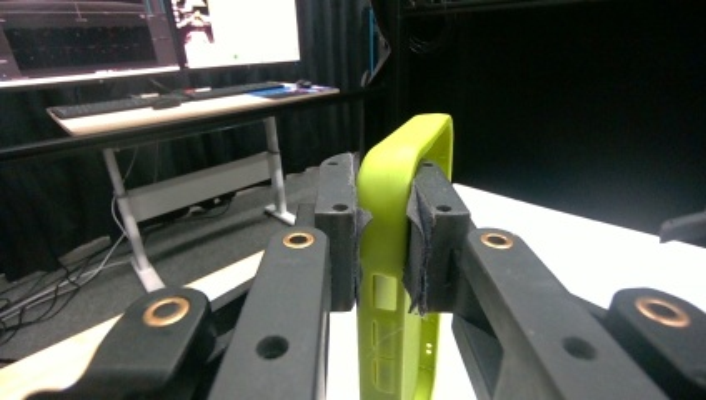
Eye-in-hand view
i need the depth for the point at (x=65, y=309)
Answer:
About 1.46 meters.
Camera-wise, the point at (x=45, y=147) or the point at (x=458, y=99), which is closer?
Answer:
The point at (x=45, y=147).
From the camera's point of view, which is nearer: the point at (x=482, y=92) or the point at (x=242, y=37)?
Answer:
The point at (x=482, y=92).
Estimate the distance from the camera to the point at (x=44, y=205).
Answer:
About 1.64 meters.
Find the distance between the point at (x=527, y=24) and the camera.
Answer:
About 1.18 meters.
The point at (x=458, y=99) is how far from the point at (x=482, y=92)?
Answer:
About 0.11 meters.
